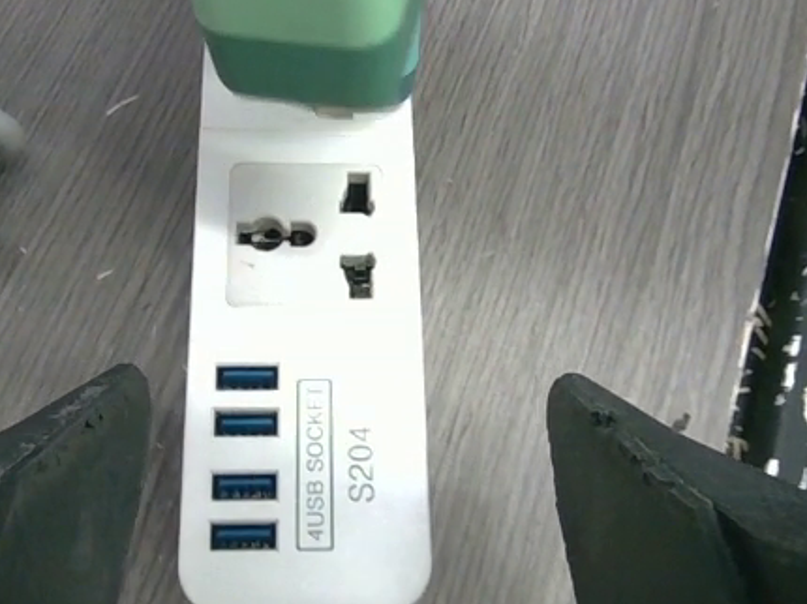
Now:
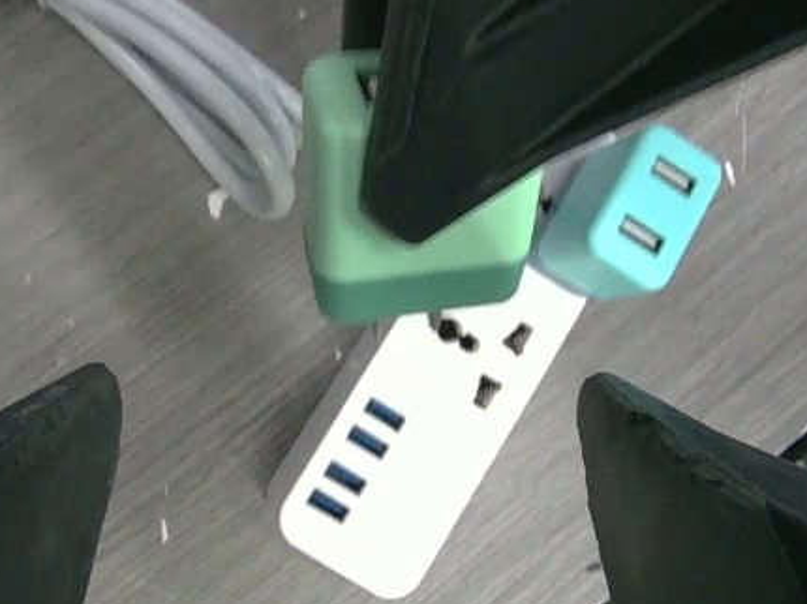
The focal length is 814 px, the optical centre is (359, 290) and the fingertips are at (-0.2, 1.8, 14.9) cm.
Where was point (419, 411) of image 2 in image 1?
[290, 349]
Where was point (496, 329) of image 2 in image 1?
[324, 201]
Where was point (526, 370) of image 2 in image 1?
[392, 224]
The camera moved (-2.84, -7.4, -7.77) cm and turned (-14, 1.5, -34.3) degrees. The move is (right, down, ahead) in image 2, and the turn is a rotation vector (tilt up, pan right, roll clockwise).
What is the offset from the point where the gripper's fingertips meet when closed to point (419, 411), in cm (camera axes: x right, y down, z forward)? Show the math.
Same point in image 1: (290, 349)
Lens distortion: small
With the camera's turn undone = (290, 349) rotated by (14, -1.5, 34.3) degrees = (305, 103)
Parallax in y = 103 − 411 = -308 px
Pixels from centre = 103 − 290 = -187 px
Depth = (focal length × move down − pixels from centre × move ahead) / parallax = (814 × (-7.4) − (-187) × (-7.77)) / (-308) = (-6023.6 − 1452.99) / (-308) = -7476.59 / (-308) = 24.3 cm
Right of the camera = (x − centre x) × depth / focal length = (419 − 359) × 24.3 / 814 = 1.8 cm
Down from the camera = (y − centre y) × depth / focal length = (411 − 290) × 24.3 / 814 = 3.6 cm
Offset = (right, down, depth) − fingertips = (1.8, 3.6, 24.3) − (-0.2, 1.8, 14.9) = (2.0, 1.8, 9.4) cm
Between the fingers? no
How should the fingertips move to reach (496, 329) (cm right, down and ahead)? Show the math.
Same point in image 1: (324, 201)
Lens distortion: small
With the camera's turn undone = (324, 201) rotated by (14, -1.5, 34.3) degrees = (421, -9)
Parallax in y = -9 − 329 = -338 px
Pixels from centre = -9 − 290 = -299 px
Depth = (focal length × move down − pixels from centre × move ahead) / parallax = (814 × (-7.4) − (-299) × (-7.77)) / (-338) = (-6023.6 − 2323.23) / (-338) = -8346.83 / (-338) = 24.7 cm
Right of the camera = (x − centre x) × depth / focal length = (496 − 359) × 24.7 / 814 = 4.2 cm
Down from the camera = (y − centre y) × depth / focal length = (329 − 290) × 24.7 / 814 = 1.2 cm
Offset = (right, down, depth) − fingertips = (4.2, 1.2, 24.7) − (-0.2, 1.8, 14.9) = (4.4, -0.6, 9.8) cm
Between the fingers? no
